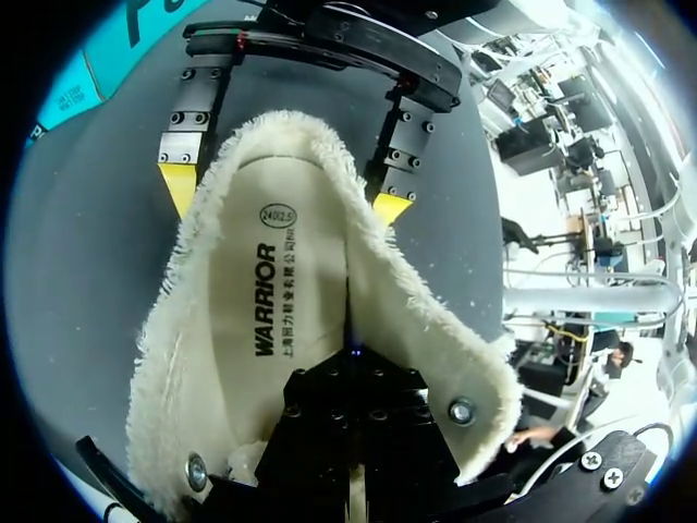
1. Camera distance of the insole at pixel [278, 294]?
around 9.8 cm
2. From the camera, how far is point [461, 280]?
around 18.8 cm
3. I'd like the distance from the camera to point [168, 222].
around 9.4 cm
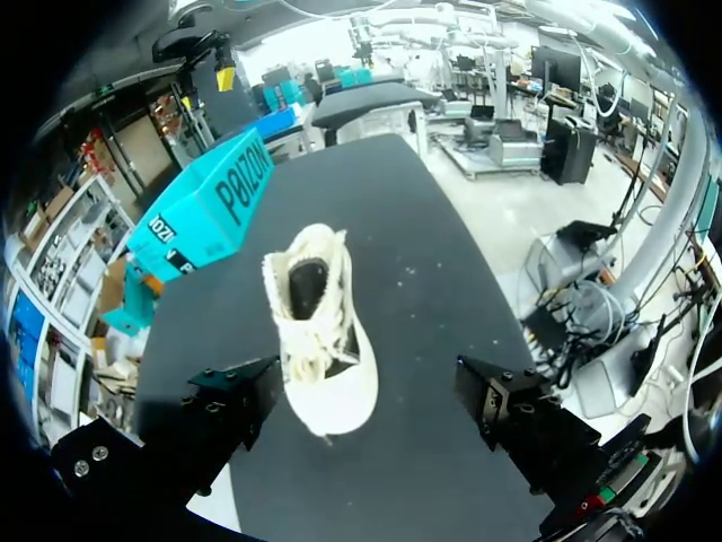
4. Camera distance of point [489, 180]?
around 159.0 cm
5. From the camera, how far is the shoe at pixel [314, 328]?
around 19.1 cm
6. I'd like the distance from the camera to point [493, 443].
around 6.2 cm
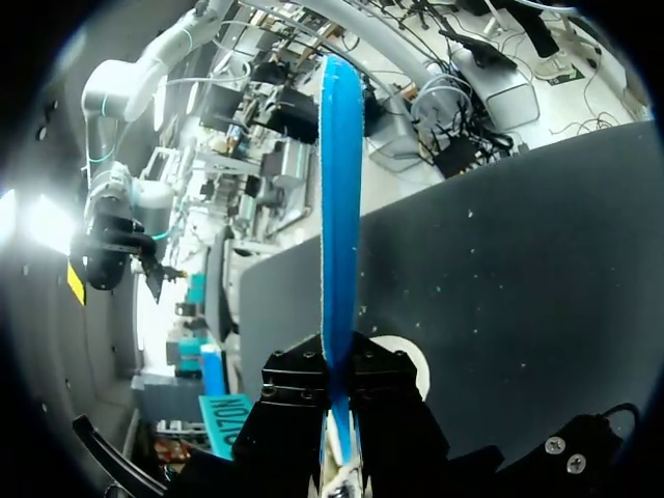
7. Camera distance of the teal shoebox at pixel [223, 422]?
around 35.7 cm
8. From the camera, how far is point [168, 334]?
around 303.0 cm
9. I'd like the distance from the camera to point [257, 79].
around 264.0 cm
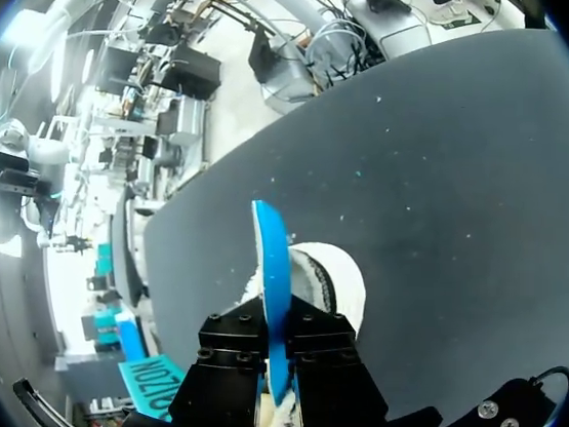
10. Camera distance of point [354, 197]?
around 15.8 cm
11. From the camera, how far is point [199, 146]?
around 171.9 cm
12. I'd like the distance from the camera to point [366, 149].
around 15.2 cm
